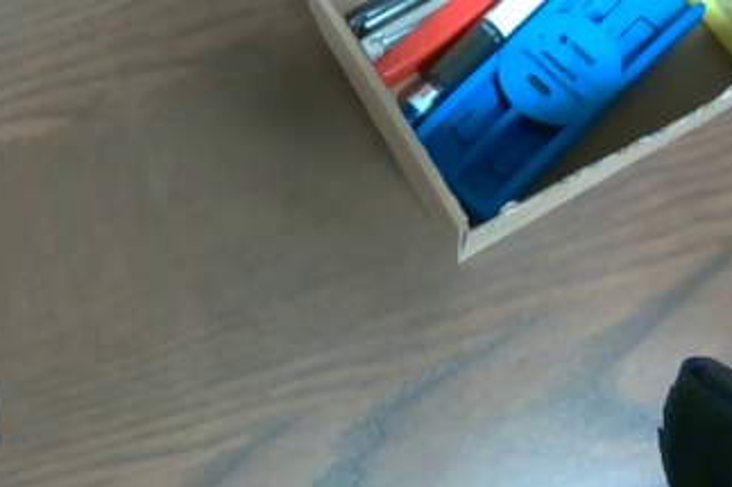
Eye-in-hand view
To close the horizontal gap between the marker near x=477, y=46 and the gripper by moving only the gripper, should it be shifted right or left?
Right.
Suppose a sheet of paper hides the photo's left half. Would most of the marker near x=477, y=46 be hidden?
No.
